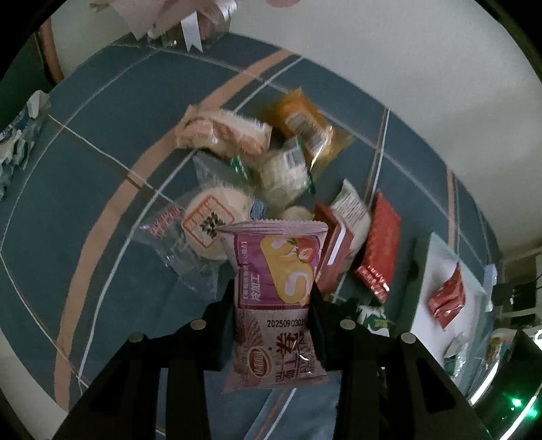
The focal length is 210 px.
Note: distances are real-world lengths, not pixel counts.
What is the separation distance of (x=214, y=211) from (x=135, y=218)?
0.093 metres

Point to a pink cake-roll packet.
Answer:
(276, 291)

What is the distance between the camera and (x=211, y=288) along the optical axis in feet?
0.507

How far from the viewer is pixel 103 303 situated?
13.6 cm

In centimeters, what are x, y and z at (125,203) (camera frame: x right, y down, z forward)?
(-13.9, -2.8, 16.4)

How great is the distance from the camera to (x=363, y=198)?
0.232 meters

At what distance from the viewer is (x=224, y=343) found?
0.072m

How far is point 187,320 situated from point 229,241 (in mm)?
101

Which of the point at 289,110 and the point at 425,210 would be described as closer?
the point at 289,110

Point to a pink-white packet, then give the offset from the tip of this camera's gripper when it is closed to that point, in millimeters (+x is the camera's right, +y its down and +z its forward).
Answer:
(224, 132), offset (-42, -126, 41)

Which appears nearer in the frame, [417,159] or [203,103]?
[203,103]

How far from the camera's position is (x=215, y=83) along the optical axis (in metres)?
0.229

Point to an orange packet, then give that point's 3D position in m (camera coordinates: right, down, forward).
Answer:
(305, 125), at (0.036, -0.106, 0.185)

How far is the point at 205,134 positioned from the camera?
171mm

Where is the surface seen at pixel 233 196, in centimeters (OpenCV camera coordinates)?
(-2.6, -2.5, 14.5)

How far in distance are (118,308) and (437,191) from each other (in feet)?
1.638

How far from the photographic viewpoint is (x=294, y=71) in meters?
0.276

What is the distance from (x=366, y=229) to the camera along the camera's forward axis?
0.201 metres

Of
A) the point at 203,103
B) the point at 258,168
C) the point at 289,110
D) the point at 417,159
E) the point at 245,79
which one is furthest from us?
the point at 417,159

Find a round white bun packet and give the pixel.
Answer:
(210, 223)

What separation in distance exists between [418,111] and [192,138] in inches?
16.62
